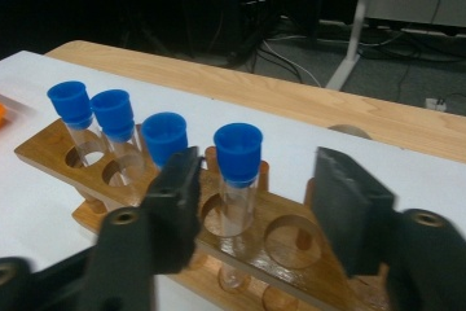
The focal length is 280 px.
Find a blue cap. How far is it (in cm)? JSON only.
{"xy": [67, 95], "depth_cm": 12.8}
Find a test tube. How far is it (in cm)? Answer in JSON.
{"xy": [237, 139], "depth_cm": 9.6}
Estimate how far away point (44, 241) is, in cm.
21.7
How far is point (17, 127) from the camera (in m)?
0.330
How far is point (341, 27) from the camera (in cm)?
186.7
